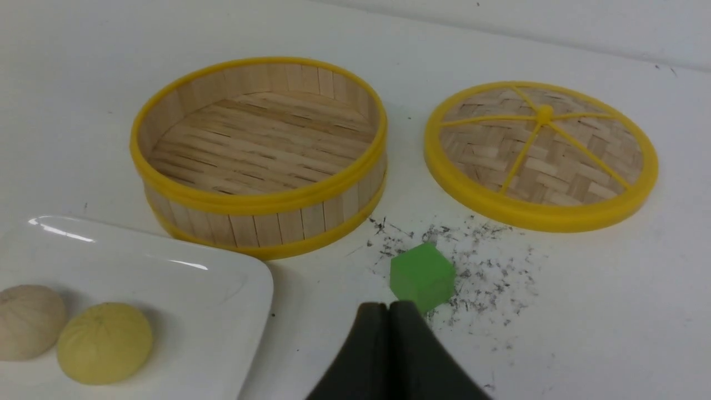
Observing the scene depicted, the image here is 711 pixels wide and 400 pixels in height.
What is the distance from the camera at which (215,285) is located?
380 mm

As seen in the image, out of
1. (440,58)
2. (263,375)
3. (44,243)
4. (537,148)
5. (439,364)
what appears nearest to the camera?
(439,364)

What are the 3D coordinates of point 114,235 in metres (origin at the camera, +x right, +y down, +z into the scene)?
(-0.204, 0.021, 0.410)

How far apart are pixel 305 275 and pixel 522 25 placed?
20.02 inches

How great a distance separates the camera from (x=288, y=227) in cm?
39.2

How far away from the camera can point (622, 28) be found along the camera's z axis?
25.90 inches

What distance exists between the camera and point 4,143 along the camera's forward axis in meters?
0.529

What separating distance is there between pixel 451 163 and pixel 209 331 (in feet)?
0.848

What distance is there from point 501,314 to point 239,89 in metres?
0.350

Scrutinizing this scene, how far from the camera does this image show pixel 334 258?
1.355ft

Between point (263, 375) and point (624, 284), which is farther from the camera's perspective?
point (624, 284)

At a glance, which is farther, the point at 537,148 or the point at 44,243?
the point at 537,148

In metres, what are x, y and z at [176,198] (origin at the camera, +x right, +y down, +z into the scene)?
(-0.144, -0.008, 0.382)

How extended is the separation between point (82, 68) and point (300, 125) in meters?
0.340

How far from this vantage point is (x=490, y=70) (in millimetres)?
642

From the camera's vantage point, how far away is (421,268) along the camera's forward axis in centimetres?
36.1

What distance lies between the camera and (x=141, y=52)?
675 millimetres

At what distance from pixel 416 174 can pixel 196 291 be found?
23.1cm

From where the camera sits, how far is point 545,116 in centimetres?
48.6

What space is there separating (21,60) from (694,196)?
2.630 ft

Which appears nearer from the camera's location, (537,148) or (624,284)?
(624,284)

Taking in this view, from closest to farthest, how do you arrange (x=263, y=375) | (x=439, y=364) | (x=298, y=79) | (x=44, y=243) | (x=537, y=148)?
(x=439, y=364), (x=263, y=375), (x=44, y=243), (x=537, y=148), (x=298, y=79)

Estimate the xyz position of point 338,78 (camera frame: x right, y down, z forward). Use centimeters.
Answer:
(-2.8, -13.3, 50.9)
